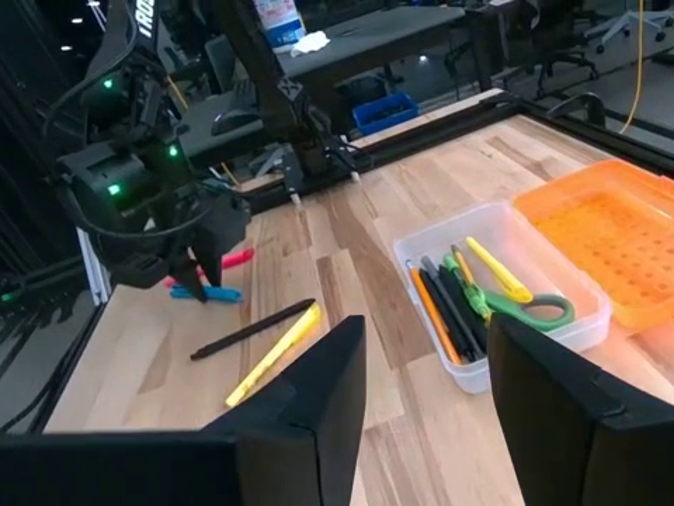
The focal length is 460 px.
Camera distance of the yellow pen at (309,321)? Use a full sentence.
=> From where the picture was taken, the yellow pen at (309,321) is about 47.6cm away.
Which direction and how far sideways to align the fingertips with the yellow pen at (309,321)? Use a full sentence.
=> I need to move sideways to line up with the yellow pen at (309,321), and the move is 8.7cm to the left.
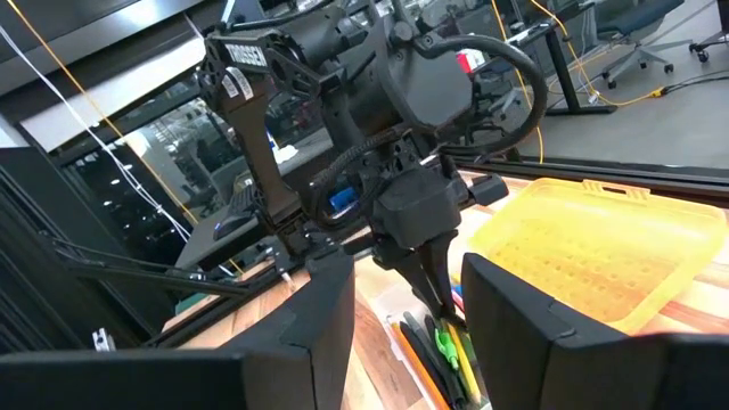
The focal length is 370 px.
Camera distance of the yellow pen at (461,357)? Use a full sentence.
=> From where the picture was taken, the yellow pen at (461,357) is about 31.4cm away.
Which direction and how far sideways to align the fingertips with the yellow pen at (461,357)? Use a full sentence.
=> I need to move sideways to line up with the yellow pen at (461,357), and the move is 6.6cm to the right.
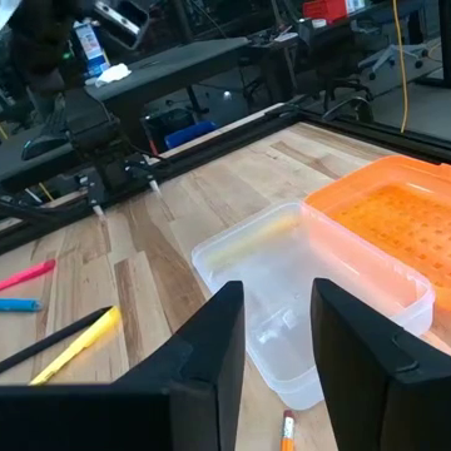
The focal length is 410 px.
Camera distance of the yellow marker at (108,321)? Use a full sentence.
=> From where the picture was taken, the yellow marker at (108,321) is about 42.2cm away.
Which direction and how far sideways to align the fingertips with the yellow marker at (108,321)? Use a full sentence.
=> I need to move sideways to line up with the yellow marker at (108,321), and the move is 14.4cm to the left.
